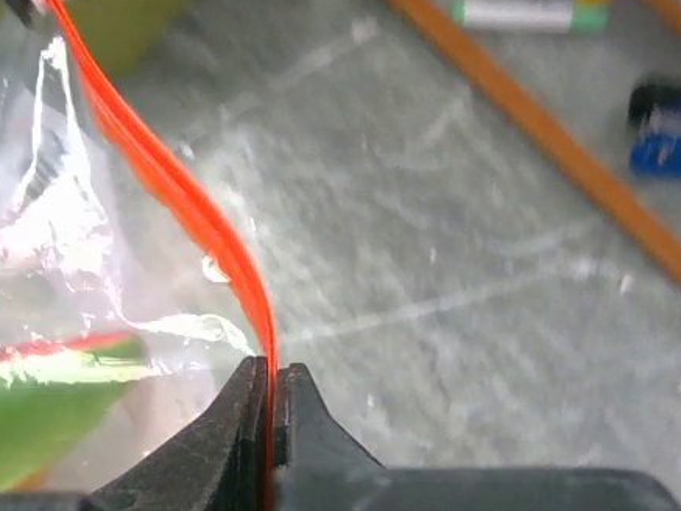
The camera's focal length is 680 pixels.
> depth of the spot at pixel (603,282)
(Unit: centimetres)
Around 47.9 cm.
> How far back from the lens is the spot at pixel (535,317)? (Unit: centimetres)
Around 46.0 cm.
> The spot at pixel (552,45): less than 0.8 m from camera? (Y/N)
Y.
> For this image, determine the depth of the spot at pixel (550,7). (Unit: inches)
Around 20.4 in.
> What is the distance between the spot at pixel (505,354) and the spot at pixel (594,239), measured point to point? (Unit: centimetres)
Around 11.3 cm.
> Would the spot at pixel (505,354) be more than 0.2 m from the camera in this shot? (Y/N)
Y.
